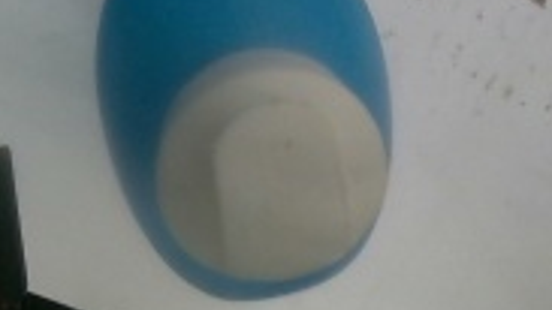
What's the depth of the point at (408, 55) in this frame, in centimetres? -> About 28.9 centimetres
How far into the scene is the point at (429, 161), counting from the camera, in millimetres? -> About 311 millimetres
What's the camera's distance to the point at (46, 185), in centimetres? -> About 28.2 centimetres
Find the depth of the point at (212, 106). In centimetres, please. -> About 8.3 centimetres
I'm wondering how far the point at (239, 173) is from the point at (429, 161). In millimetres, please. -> About 242 millimetres
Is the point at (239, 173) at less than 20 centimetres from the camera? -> Yes
